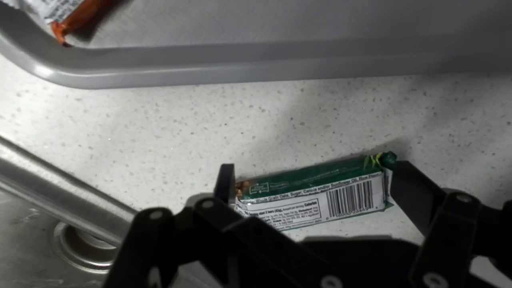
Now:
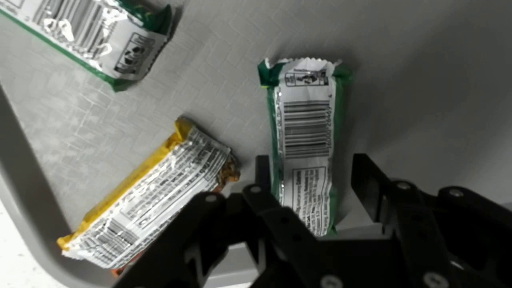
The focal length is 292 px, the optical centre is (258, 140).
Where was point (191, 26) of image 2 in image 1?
out of view
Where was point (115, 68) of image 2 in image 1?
out of view
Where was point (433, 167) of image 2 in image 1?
out of view
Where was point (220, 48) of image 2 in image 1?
out of view
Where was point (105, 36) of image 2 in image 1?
out of view
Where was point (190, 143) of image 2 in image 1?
out of view
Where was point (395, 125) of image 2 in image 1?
out of view
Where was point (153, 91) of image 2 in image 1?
out of view
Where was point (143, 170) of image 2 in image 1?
out of view
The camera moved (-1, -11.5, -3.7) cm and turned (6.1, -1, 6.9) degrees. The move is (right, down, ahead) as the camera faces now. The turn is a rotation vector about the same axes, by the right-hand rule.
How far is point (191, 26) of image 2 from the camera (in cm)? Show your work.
Same point in image 1: out of view, so can't triangulate
Estimated depth ≈ 16.1 cm
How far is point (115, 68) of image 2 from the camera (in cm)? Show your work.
Same point in image 1: out of view, so can't triangulate
Estimated depth ≈ 14.6 cm
